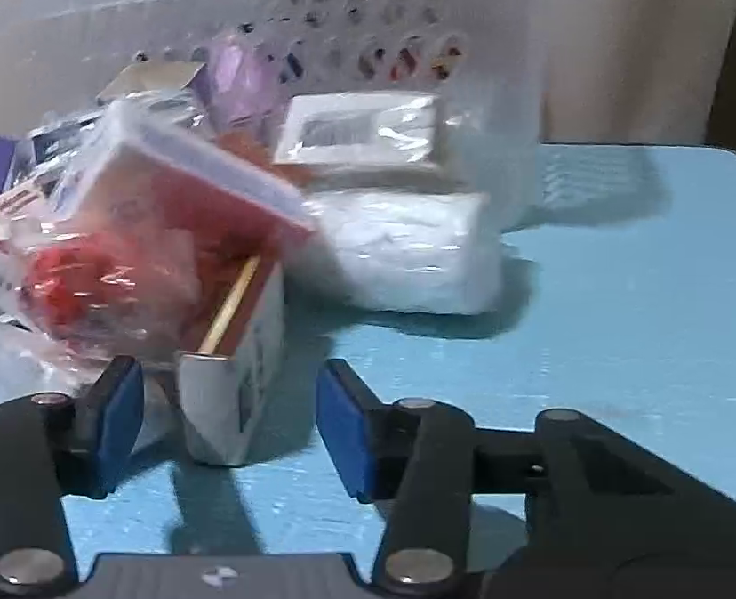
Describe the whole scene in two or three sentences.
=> A black gripper with blue pads reaches over a light blue surface towards a jumbled pile of small boxes and plastic-wrapped items. Behind the pile stands a translucent plastic basket with holes in its side.
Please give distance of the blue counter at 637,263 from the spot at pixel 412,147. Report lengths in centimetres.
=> ~11 cm
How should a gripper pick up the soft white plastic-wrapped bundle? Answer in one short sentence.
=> Close gently around its sides so the wrapping isn't torn or crushed.
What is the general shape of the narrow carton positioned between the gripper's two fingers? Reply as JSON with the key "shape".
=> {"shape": "rectangular box"}
